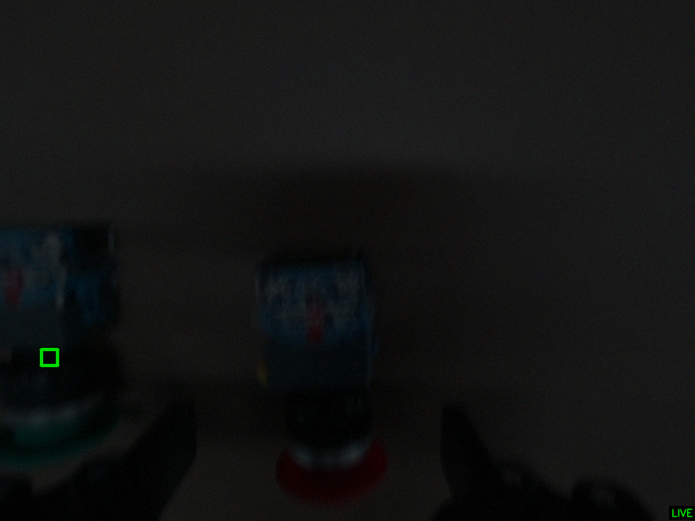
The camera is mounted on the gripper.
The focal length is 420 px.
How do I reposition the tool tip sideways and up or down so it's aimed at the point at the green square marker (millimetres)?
87 mm to the left and 32 mm up in the gripper's own frame.
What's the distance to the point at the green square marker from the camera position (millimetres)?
That's 135 mm.
